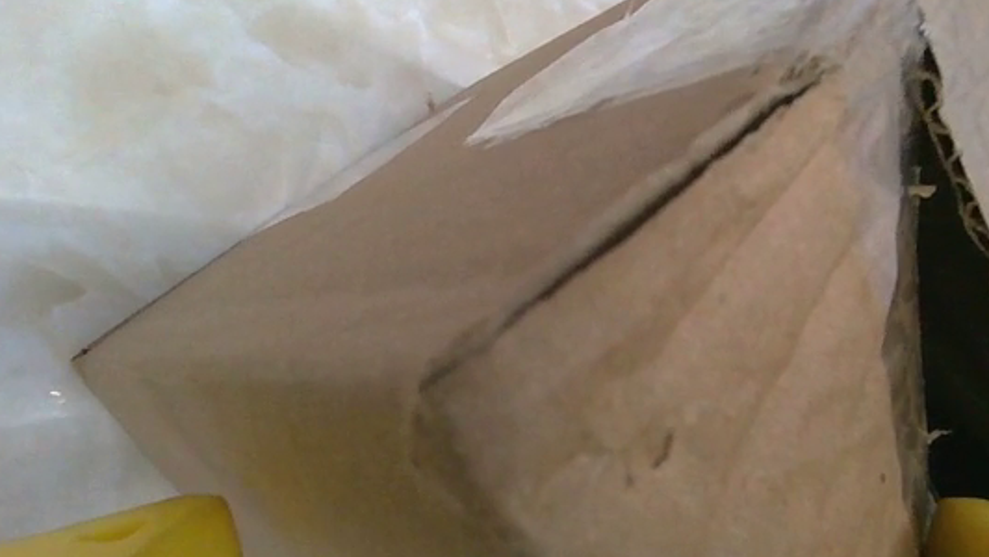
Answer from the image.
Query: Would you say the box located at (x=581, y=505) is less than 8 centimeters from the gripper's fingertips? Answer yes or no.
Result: yes
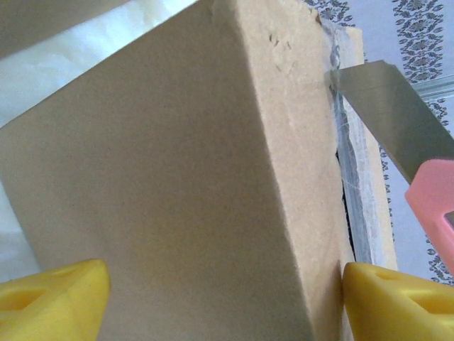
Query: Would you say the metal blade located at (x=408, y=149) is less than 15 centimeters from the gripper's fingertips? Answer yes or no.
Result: yes
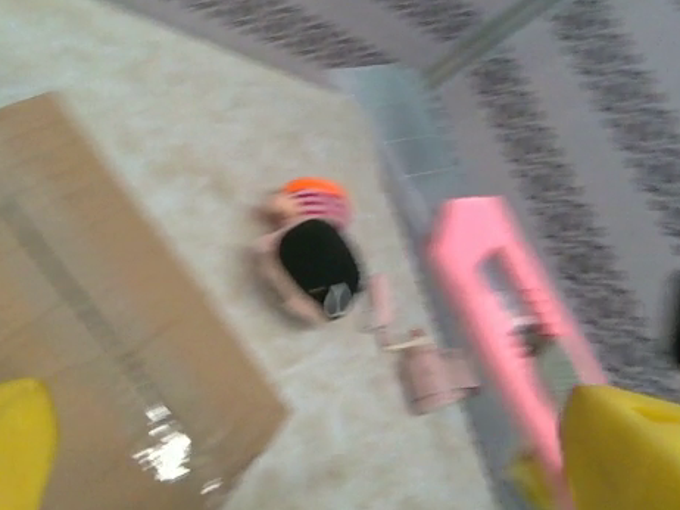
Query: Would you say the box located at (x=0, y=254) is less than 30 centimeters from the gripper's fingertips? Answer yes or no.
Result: yes
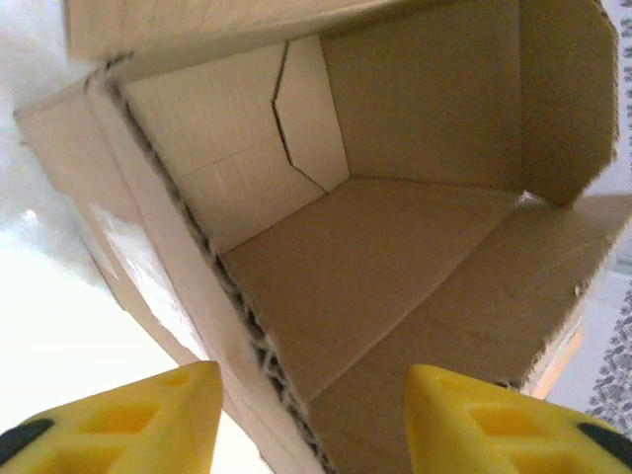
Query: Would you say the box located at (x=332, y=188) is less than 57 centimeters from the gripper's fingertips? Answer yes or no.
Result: yes
